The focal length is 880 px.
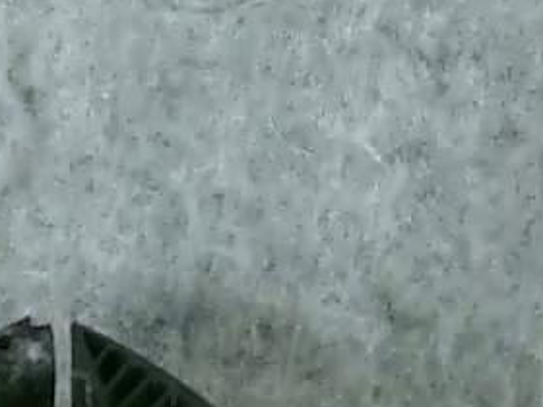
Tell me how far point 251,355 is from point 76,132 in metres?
0.047

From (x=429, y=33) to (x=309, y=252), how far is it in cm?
4.4

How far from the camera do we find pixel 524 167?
0.163 metres

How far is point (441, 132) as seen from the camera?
6.18 inches

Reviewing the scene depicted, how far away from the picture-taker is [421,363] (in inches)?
5.85

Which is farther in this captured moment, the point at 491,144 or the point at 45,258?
the point at 491,144

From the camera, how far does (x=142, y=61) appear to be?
0.493ft

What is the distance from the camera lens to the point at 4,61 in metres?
0.145

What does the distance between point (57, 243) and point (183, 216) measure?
0.022m

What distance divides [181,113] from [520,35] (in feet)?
0.197

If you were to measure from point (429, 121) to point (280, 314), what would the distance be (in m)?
0.042

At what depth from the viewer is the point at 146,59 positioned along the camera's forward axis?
0.151m

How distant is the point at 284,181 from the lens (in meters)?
0.151

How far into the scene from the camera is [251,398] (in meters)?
0.143

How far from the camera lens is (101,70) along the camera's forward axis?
14.8 centimetres

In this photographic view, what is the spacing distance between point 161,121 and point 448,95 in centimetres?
5.0

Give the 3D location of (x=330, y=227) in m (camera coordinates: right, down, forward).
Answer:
(0.010, 0.004, 0.151)

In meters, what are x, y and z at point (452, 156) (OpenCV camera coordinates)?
(0.031, -0.008, 0.159)

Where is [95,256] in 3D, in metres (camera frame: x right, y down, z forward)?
(-0.029, 0.009, 0.143)
